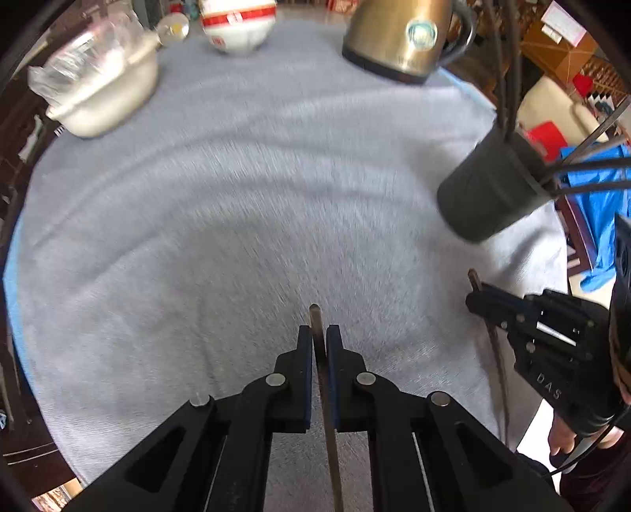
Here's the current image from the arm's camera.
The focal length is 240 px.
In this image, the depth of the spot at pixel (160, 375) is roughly 12.6 cm.
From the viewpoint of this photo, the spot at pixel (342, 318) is 15.4 cm away.
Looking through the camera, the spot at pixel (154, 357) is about 12.8 cm away.
